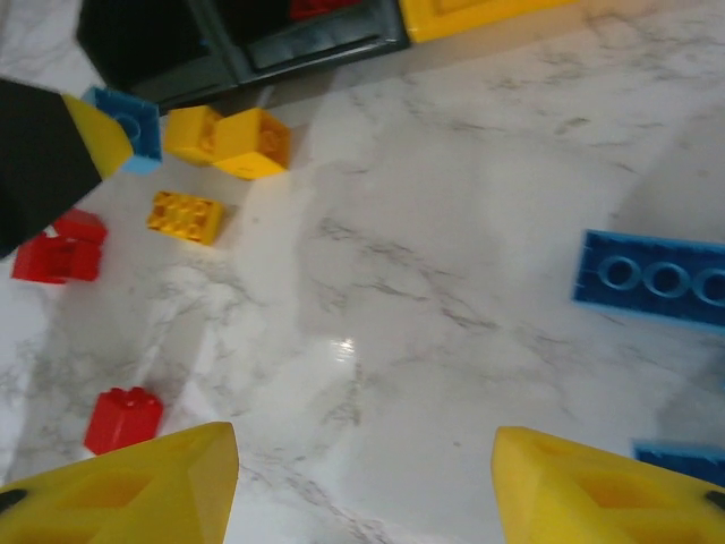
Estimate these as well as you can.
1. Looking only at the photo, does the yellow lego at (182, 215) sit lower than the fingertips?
No.
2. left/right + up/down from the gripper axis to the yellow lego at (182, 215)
The in-plane displacement from the gripper axis to the yellow lego at (182, 215) amounts to 0.130 m left and 0.021 m down.
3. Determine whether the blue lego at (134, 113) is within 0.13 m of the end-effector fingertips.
no
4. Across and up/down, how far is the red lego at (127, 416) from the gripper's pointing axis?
The sideways and vertical offset from the gripper's axis to the red lego at (127, 416) is 0.159 m left and 0.136 m down.
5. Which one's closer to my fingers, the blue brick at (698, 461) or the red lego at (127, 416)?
That would be the blue brick.
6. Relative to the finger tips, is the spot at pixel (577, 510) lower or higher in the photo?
The spot at pixel (577, 510) is lower in the photo.
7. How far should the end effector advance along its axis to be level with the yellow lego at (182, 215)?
It's 0.234 m.
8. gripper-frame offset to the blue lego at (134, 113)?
The TCP reaches the blue lego at (134, 113) after a tool-frame translation of 0.114 m left, 0.053 m up and 0.159 m forward.
